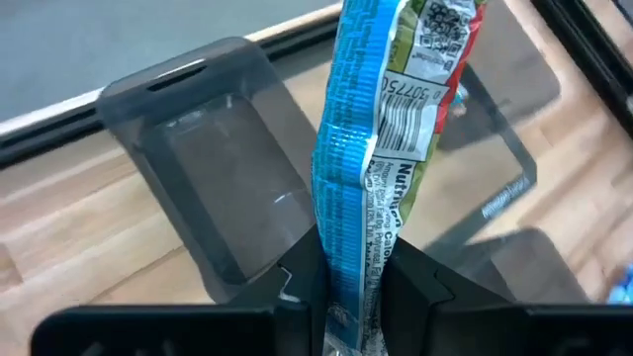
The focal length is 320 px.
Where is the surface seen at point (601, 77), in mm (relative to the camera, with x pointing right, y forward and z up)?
(438, 491, 160)

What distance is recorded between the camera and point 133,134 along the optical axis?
1.010ft

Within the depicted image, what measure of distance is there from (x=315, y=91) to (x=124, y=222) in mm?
240

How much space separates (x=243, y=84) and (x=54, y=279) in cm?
23.9

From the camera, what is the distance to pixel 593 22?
0.518m

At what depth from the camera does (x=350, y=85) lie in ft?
0.213

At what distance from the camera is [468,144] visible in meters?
0.411

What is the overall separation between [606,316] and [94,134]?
1.212 ft

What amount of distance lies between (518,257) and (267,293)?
37.9cm

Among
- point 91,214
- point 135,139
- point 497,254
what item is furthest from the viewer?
point 497,254

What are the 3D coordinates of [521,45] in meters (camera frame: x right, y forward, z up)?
(0.243, 0.380, 0.162)

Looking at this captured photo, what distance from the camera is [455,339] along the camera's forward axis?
4.9 cm

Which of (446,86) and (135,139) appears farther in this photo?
(135,139)

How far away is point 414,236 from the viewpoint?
36.0 centimetres

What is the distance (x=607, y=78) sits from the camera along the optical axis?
1.610ft

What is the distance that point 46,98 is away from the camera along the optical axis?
0.993ft
